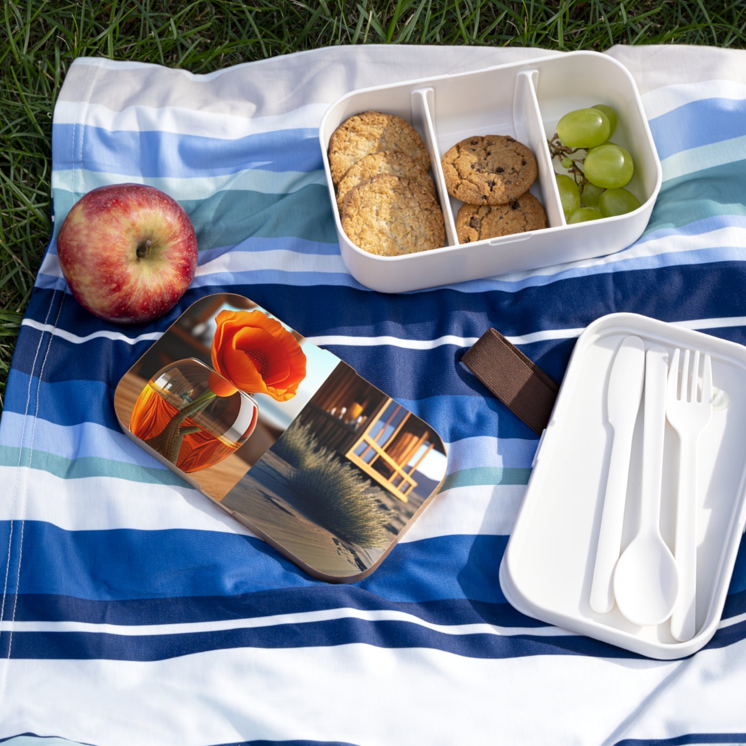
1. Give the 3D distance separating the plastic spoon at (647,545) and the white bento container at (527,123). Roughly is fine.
roughly 24 cm
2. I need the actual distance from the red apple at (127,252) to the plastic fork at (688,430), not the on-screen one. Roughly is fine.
roughly 31 cm
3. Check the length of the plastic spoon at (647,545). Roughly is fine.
roughly 14 cm
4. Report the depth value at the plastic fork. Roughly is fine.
roughly 60 cm
